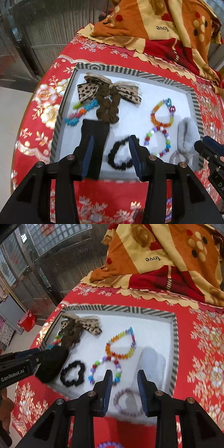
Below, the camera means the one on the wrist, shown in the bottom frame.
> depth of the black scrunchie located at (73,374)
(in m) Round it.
Close to 0.22 m.
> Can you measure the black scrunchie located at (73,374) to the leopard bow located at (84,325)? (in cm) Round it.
Approximately 12 cm.
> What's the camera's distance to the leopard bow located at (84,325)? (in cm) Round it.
Its depth is about 27 cm.
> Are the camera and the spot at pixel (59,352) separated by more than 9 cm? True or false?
True
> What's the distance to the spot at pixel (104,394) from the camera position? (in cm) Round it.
Close to 8 cm.
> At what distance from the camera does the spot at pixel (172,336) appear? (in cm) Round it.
About 21 cm from the camera.
